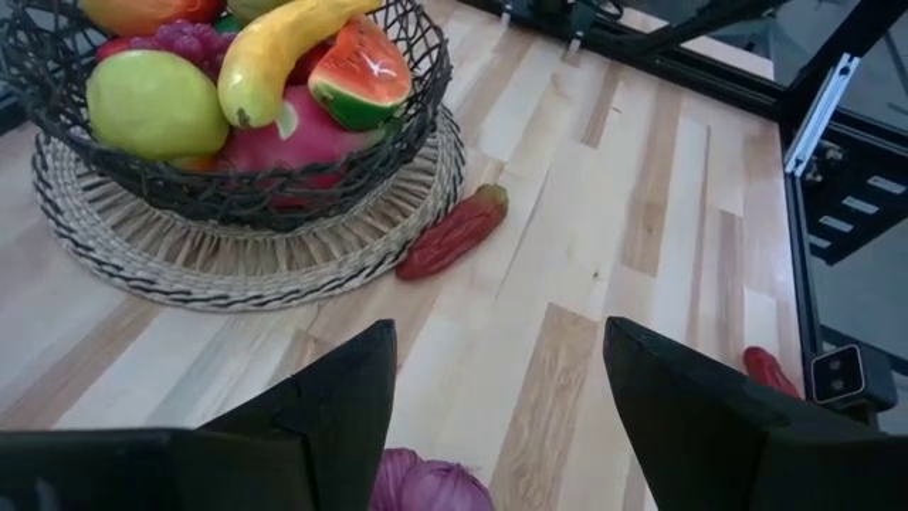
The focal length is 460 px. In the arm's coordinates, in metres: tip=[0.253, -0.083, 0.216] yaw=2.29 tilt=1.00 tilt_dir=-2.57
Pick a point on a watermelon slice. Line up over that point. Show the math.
Watermelon slice: at (361, 73)
Where the gripper would land: (410, 480)
Error right in the picture: about -0.060 m
Error up in the picture: about 0.265 m
Picture right, in the arm's axes = (cos(yaw), sin(yaw)) = (cos(2.29), sin(2.29)) = (-0.659, 0.752)
Picture up, in the arm's axes = (-sin(yaw), cos(yaw)) = (-0.752, -0.659)
Move = error right * picture right + error up * picture up = -0.060 * (-0.659, 0.752) + 0.265 * (-0.752, -0.659) = (-0.160, -0.220) m
New position = tip + move = (0.253, -0.083) + (-0.160, -0.220) = (0.093, -0.303) m
Distance to move = sqrt((-0.160)^2 + (-0.220)^2) = 0.272 m
Lined up to begin with (within 0.02 m)? 0.272 >= 0.02, so no
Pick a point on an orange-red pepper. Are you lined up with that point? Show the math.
Orange-red pepper: at (464, 227)
Where the gripper would land: (410, 480)
Error right in the picture: about 0.041 m
Error up in the picture: about 0.212 m
Picture right, in the arm's axes = (cos(yaw), sin(yaw)) = (cos(2.29), sin(2.29)) = (-0.659, 0.752)
Picture up, in the arm's axes = (-sin(yaw), cos(yaw)) = (-0.752, -0.659)
Move = error right * picture right + error up * picture up = 0.041 * (-0.659, 0.752) + 0.212 * (-0.752, -0.659) = (-0.186, -0.109) m
New position = tip + move = (0.253, -0.083) + (-0.186, -0.109) = (0.067, -0.192) m
Distance to move = sqrt((-0.186)^2 + (-0.109)^2) = 0.216 m
Lined up (within 0.02 m)? 0.216 >= 0.02, so no
